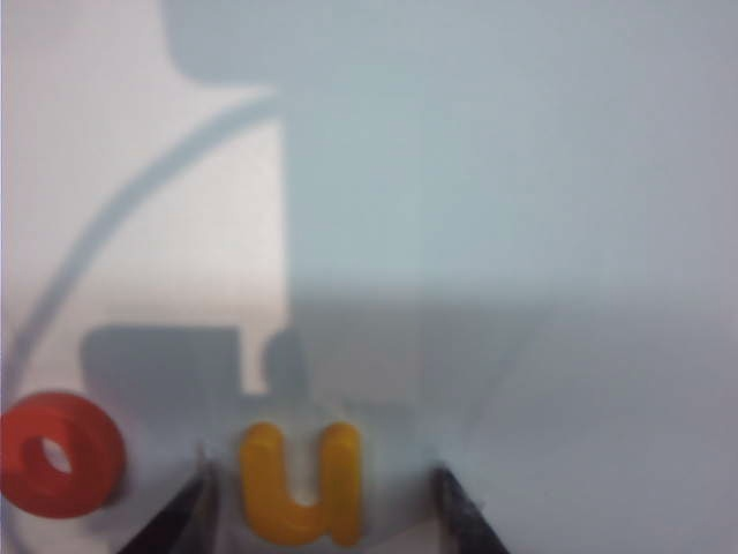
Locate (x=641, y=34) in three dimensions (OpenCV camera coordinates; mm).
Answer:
(39, -36, 78)

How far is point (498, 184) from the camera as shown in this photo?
0.09 m

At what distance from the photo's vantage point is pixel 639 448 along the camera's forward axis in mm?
98

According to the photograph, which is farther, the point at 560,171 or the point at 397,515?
the point at 397,515

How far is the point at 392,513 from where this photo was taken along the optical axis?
0.10 m

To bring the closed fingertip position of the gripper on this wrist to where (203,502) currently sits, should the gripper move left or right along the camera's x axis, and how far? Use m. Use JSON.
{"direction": "left", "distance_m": 0.019}

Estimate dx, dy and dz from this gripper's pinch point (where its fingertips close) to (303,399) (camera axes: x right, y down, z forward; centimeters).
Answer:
(-0.5, -1.4, 0.2)

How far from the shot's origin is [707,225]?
86 millimetres

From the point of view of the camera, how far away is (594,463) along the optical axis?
0.327 ft

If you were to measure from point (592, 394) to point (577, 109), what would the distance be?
0.164 ft

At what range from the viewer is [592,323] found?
0.09m

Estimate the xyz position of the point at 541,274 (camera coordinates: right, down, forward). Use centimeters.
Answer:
(2.8, 0.0, 8.9)

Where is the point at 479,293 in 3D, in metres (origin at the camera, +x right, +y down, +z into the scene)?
(0.018, 0.003, 0.091)

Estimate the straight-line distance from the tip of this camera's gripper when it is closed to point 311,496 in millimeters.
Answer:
10

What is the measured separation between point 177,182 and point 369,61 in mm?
37

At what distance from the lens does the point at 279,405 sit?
3.89 inches

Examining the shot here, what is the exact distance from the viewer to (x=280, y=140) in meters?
0.08

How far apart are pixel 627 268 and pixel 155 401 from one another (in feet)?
0.29

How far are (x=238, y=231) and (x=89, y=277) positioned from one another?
0.093 feet

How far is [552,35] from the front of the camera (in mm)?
78

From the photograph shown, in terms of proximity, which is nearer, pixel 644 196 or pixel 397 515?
pixel 644 196

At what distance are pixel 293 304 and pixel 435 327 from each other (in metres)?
0.03

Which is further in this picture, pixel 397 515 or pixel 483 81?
pixel 397 515
